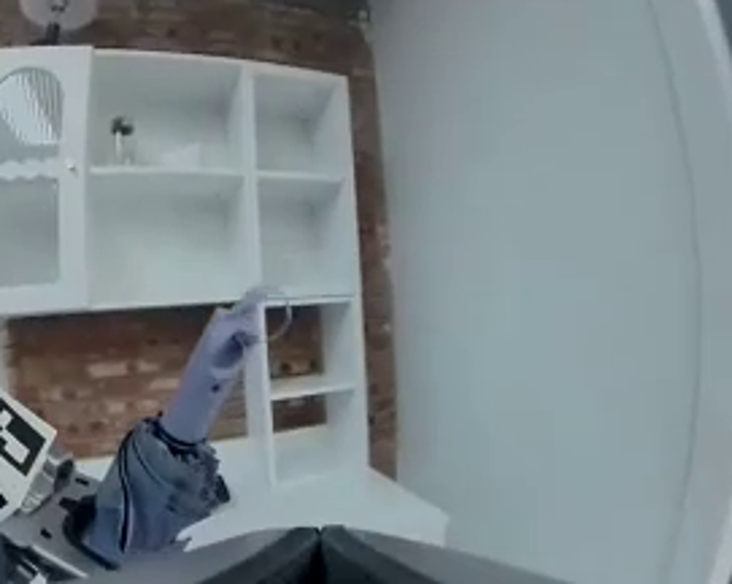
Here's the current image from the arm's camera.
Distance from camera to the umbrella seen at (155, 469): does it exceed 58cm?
no

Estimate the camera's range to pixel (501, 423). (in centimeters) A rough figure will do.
roughly 111cm

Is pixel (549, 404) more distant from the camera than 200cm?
no

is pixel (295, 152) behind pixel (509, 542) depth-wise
yes

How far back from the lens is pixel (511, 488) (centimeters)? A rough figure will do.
roughly 106cm

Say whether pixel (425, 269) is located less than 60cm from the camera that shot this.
no

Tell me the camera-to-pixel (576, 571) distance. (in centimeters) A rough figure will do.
roughly 85cm

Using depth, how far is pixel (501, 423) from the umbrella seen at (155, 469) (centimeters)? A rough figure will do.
roughly 105cm

